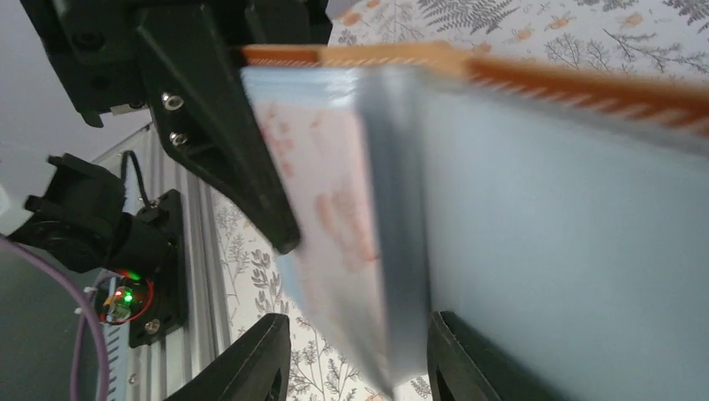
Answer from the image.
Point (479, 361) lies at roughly 6.6 centimetres from the camera.
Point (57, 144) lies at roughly 59.0 centimetres from the camera.
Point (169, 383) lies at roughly 33.4 centimetres from the camera.
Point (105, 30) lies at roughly 10.4 centimetres from the camera.
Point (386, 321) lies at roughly 9.1 centimetres from the camera.
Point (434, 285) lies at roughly 9.2 centimetres from the camera.
